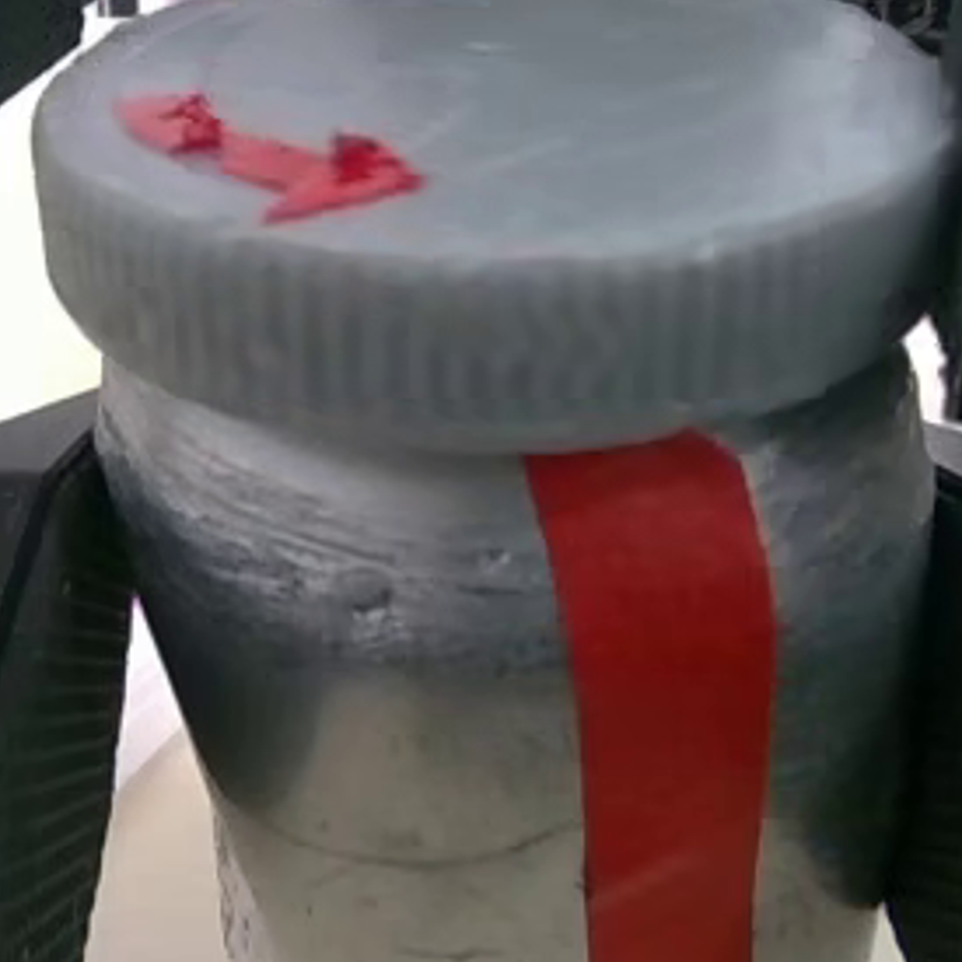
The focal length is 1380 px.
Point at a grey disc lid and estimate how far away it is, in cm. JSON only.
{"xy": [676, 222], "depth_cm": 5.9}
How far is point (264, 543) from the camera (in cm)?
6.9
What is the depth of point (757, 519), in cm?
6.5
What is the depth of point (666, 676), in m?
0.065
